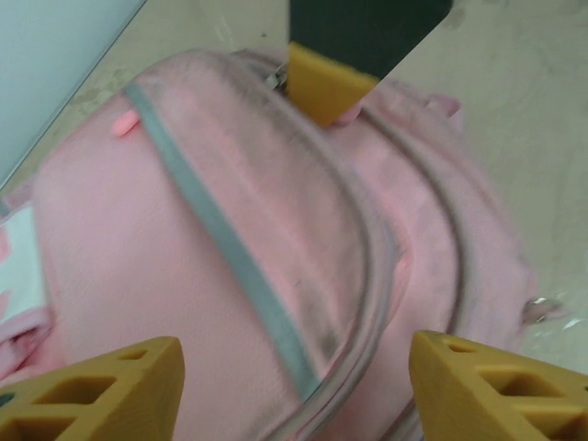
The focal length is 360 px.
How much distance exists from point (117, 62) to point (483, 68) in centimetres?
46.5

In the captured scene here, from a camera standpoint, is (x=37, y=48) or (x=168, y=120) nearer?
(x=168, y=120)

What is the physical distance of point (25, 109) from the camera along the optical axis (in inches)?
19.69

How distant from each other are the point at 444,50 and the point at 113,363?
38.2 centimetres

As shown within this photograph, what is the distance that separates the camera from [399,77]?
34.4 cm

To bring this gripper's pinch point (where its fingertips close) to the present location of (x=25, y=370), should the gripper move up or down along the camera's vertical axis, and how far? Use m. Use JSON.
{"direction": "down", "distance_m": 0.042}

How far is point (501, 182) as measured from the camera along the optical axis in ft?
0.857

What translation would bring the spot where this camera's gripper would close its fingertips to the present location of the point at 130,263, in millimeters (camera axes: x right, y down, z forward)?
(-78, -12, 80)

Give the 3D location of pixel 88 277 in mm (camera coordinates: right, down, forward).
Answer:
(-102, 30, 180)

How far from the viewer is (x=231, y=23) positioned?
0.474 meters

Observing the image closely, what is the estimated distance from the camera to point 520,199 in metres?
0.251

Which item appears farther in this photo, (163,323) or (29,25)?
(29,25)

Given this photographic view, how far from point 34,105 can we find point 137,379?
1.934 ft

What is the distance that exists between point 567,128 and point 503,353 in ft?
0.897

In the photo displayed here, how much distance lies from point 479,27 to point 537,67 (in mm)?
78

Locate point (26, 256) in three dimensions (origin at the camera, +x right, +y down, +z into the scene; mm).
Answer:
(-160, 23, 214)

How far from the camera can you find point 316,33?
125 mm

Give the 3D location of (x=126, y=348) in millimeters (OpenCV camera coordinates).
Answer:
(-39, 31, 84)

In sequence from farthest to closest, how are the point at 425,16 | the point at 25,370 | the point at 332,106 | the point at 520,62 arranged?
1. the point at 520,62
2. the point at 25,370
3. the point at 332,106
4. the point at 425,16

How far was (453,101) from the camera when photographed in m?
0.307

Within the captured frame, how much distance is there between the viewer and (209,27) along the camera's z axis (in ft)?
1.587

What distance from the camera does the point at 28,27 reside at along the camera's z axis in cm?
49.1

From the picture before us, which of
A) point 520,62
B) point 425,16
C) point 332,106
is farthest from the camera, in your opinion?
point 520,62

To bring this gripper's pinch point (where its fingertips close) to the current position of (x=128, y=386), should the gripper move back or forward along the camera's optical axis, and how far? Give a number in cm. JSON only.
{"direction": "back", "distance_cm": 2.7}

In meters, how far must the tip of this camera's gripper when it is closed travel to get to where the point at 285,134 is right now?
0.092

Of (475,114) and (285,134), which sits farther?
(475,114)

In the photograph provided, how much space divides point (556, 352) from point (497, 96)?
0.684 ft
